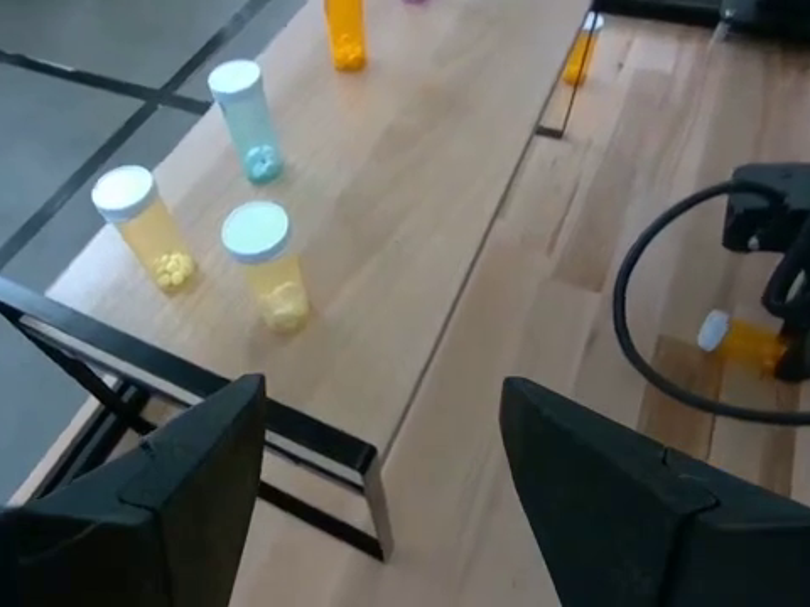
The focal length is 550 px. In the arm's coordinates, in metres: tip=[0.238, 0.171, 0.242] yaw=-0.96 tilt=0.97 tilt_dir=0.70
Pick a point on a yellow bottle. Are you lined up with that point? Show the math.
Yellow bottle: pixel (129, 203)
Where the gripper would land if it went straight down: (422, 591)
Gap right in the picture ≈ -0.106 m
Gap up in the picture ≈ 0.118 m
Picture right, in the arm's axes = (cos(yaw), sin(yaw)) = (cos(-0.96), sin(-0.96)) = (0.574, -0.819)
Picture up, in the arm's axes = (-sin(yaw), cos(yaw)) = (0.819, 0.574)
Move = gap right × picture right + gap up × picture up = -0.106 × (0.574, -0.819) + 0.118 × (0.819, 0.574) = (0.036, 0.155) m
Target = tip + move = (0.238, 0.171) + (0.036, 0.155) = (0.274, 0.326) m
Distance to move = √(0.036² + 0.155²) = 0.159 m
Lined up (within 0.02 m)? 0.159 ≥ 0.02, so no
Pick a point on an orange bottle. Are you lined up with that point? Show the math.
Orange bottle: pixel (343, 42)
Where the gripper would land if it went straight down: (422, 591)
Gap right in the picture ≈ -0.021 m
Gap up in the picture ≈ 0.289 m
Picture right, in the arm's axes = (cos(yaw), sin(yaw)) = (cos(-0.96), sin(-0.96)) = (0.574, -0.819)
Picture up, in the arm's axes = (-sin(yaw), cos(yaw)) = (0.819, 0.574)
Move = gap right × picture right + gap up × picture up = -0.021 × (0.574, -0.819) + 0.289 × (0.819, 0.574) = (0.225, 0.183) m
Target = tip + move = (0.238, 0.171) + (0.225, 0.183) = (0.463, 0.354) m
Distance to move = √(0.225² + 0.183²) = 0.290 m
Lined up (within 0.02 m)? 0.290 ≥ 0.02, so no
